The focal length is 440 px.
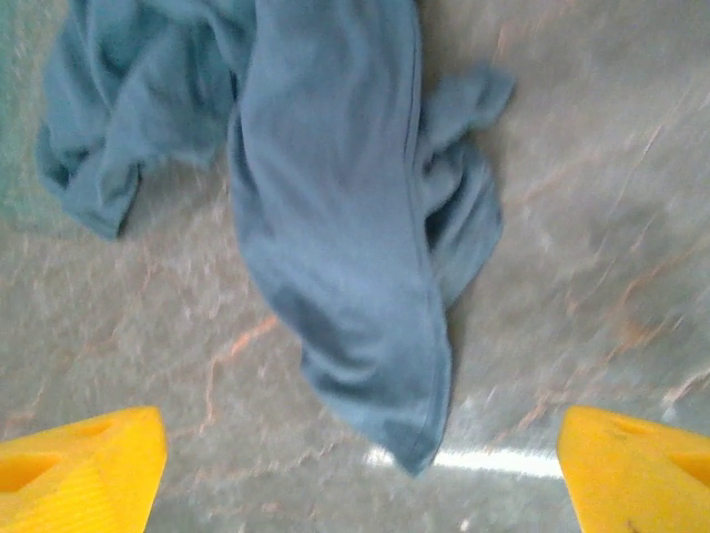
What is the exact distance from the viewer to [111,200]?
0.32 m

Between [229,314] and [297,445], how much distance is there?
96 millimetres

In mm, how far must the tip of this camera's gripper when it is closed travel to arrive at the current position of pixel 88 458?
50

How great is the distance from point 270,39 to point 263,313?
0.16 metres

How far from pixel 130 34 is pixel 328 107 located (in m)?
0.15

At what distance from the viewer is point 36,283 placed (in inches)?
17.14

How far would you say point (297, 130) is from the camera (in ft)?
0.61

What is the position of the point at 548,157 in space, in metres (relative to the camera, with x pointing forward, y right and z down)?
(0.186, 0.082, -0.046)

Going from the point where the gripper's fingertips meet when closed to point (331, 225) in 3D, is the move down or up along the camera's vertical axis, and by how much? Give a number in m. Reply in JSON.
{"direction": "up", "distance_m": 0.051}

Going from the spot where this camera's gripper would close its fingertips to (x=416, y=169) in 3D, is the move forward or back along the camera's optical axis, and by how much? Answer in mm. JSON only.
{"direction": "forward", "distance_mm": 81}

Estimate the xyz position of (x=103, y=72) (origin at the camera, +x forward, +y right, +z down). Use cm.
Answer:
(25.5, -15.2, -11.3)

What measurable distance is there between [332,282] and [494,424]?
103mm

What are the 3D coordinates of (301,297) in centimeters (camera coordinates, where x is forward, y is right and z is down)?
(22.1, -3.0, 1.7)

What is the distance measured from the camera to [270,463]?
28.2 cm

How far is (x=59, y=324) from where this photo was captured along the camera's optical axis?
1.365 ft

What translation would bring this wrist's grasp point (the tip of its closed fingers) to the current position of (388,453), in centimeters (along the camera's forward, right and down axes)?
(14.3, 1.6, 6.9)

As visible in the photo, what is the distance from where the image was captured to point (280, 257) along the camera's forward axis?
206mm

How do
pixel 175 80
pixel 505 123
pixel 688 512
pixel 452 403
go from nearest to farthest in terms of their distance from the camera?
1. pixel 688 512
2. pixel 505 123
3. pixel 452 403
4. pixel 175 80

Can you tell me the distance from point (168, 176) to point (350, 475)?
9.48 inches

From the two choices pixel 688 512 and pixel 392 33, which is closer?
pixel 688 512

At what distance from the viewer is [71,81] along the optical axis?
30.0 cm

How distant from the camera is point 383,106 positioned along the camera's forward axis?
17.5 cm

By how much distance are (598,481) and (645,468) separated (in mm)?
15

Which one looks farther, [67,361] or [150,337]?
[67,361]

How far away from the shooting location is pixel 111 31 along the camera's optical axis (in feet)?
0.81

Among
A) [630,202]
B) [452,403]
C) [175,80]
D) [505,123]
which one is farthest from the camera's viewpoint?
[175,80]

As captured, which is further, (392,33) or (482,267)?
(482,267)
